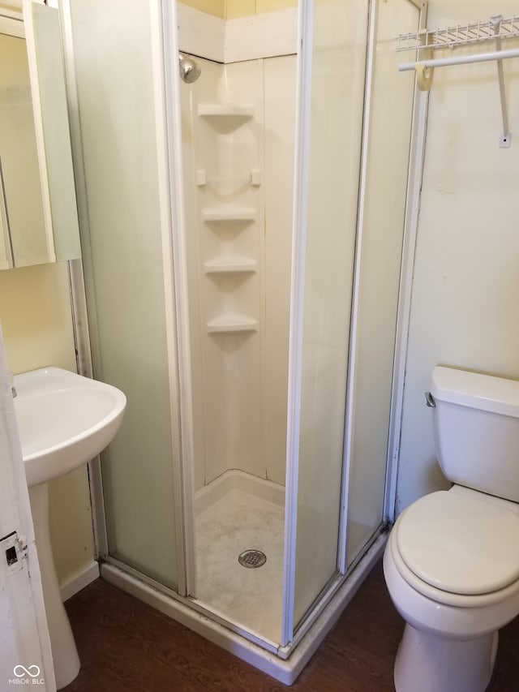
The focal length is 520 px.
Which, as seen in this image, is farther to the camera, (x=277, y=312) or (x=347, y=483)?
(x=277, y=312)

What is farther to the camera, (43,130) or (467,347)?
(467,347)

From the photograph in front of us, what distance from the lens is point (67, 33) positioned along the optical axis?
4.94 feet

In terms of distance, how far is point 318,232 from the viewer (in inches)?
52.9

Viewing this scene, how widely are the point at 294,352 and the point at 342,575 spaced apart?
39.4 inches

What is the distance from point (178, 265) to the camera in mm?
1497

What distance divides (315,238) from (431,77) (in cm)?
82

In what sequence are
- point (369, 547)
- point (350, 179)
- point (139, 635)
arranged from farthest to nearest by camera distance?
point (369, 547)
point (139, 635)
point (350, 179)

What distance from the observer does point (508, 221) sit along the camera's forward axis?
1.70 metres

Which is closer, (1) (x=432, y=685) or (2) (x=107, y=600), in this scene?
(1) (x=432, y=685)

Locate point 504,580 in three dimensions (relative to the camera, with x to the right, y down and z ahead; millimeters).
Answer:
(628, 600, 1338)

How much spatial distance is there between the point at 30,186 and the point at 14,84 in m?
0.26

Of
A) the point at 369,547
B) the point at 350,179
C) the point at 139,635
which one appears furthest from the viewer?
the point at 369,547

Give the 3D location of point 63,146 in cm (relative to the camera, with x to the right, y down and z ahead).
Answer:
(-57, -58, 152)

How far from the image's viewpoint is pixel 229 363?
2.40 meters

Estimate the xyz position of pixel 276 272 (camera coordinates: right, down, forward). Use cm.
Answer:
(7, -31, 217)

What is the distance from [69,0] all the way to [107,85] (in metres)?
0.26

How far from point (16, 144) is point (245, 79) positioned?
996 millimetres

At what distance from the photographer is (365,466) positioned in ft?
6.31

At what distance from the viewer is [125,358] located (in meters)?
1.71

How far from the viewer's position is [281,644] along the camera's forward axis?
1.59 m

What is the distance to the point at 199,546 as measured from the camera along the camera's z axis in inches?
86.2

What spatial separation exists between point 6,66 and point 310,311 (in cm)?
102
